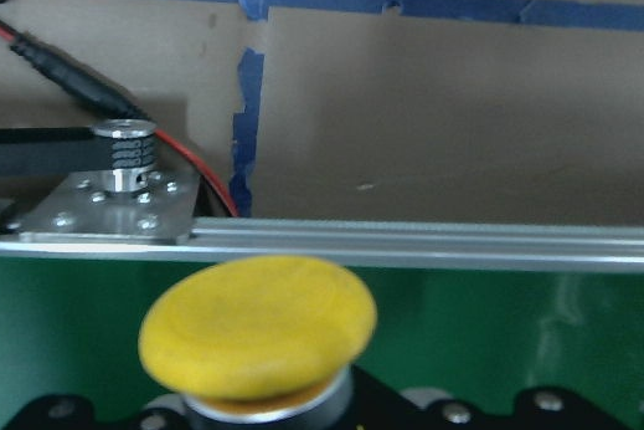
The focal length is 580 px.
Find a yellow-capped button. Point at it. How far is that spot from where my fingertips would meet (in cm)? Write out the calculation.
Where the fingertips would meet: pixel (295, 364), depth ≈ 16.0 cm
Yellow-capped button: pixel (256, 328), depth ≈ 11.8 cm
Ahead = object depth − fingertip depth = 11.8 − 16.0 = -4.2 cm
Right of the fingertips ≈ -1.1 cm
Down from the fingertips ≈ -2.2 cm
Total distance = √(ahead² + right² + down²) = √((-4.2)² + (-1.1)² + (-2.2)²) = 4.9 cm
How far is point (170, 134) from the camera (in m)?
0.227
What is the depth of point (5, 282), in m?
0.161
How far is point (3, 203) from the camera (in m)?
0.175
